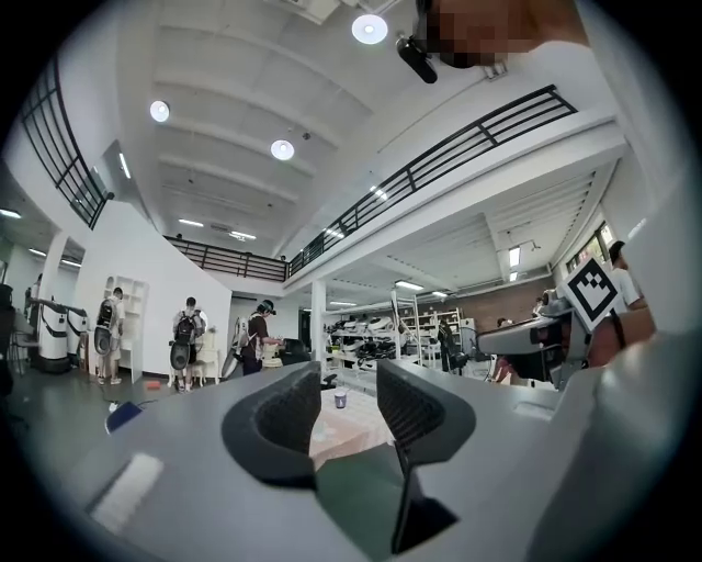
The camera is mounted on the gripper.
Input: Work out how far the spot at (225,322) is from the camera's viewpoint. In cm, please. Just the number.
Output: 300.7
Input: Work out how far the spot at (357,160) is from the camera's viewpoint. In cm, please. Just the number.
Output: 381.5
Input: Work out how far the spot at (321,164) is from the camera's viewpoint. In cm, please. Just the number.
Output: 473.9
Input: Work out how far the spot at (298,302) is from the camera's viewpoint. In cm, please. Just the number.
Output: 700.2
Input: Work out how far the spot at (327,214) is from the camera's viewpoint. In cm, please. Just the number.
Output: 615.6
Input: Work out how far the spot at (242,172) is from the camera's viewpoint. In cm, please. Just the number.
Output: 448.3
